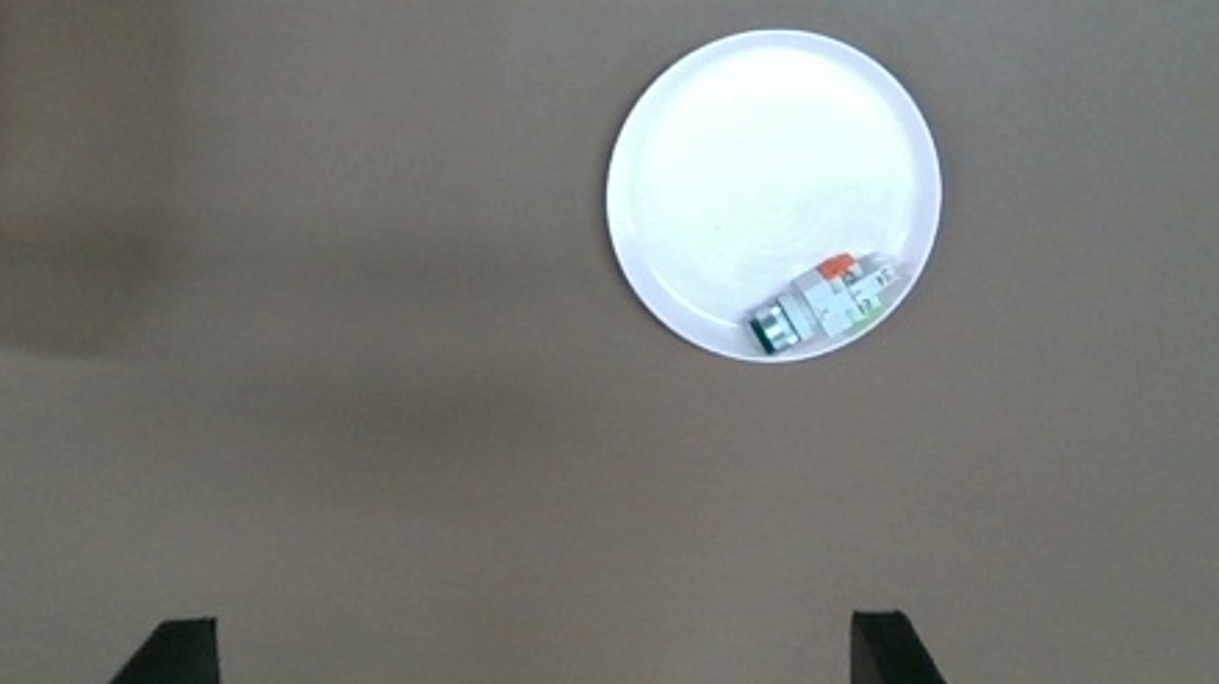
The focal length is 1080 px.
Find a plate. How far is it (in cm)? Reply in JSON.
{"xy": [777, 156], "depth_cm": 60.2}
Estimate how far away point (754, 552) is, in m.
0.64
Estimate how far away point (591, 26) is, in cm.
59.7
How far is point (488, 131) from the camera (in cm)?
60.6
